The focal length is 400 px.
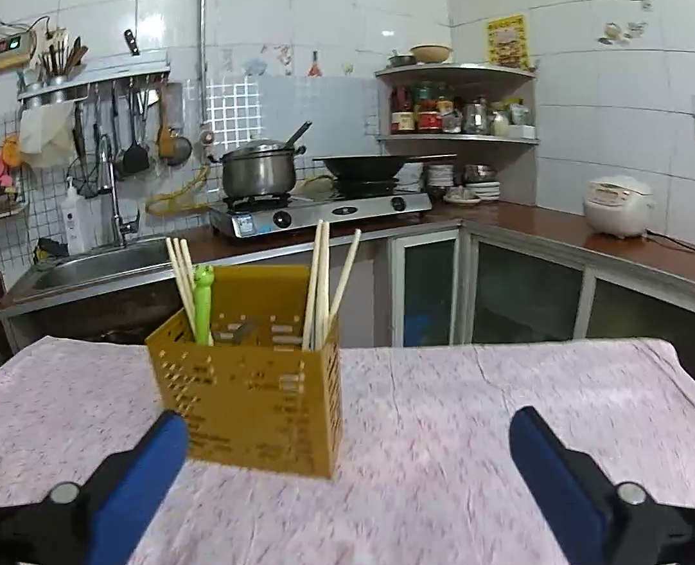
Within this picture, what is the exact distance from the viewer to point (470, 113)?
5.249 ft

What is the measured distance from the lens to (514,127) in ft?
5.199

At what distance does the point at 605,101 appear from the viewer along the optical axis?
49.41 inches

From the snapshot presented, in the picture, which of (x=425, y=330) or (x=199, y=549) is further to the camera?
(x=425, y=330)

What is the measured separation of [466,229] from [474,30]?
1.228m

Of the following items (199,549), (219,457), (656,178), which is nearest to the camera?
(199,549)

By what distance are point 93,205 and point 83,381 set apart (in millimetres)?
1081

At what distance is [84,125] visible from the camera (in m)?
1.139

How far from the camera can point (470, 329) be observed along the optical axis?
149.5 cm

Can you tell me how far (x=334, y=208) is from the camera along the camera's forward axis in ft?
3.995

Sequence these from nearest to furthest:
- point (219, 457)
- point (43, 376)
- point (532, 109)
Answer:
point (219, 457)
point (43, 376)
point (532, 109)

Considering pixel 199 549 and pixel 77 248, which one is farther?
pixel 77 248

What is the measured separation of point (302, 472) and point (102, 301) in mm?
873

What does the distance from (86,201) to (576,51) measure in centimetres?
208.1

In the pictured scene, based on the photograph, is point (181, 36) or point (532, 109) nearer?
point (181, 36)

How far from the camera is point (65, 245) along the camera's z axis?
1.192 metres

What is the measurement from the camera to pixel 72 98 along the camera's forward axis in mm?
1048

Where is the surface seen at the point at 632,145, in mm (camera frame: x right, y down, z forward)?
(1134, -555, 1208)

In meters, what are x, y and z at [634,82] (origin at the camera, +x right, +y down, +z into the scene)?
(1.135, -0.802, 1.107)

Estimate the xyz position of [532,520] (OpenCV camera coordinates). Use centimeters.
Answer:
(14.8, 18.7, 24.7)

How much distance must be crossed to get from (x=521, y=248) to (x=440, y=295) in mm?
383

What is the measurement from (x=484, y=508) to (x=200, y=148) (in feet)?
4.929

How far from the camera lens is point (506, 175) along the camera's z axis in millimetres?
1811
